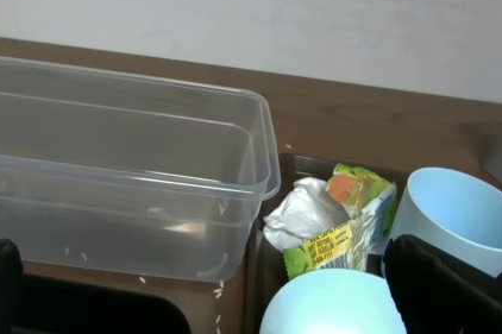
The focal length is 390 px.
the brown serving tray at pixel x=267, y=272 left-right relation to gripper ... right
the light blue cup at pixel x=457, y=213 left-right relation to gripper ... right
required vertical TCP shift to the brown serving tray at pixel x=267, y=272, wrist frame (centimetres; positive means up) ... -15.7
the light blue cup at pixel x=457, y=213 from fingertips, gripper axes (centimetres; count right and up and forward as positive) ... 18.5, -11.2, 15.2
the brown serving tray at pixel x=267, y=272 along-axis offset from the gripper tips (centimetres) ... 13.8
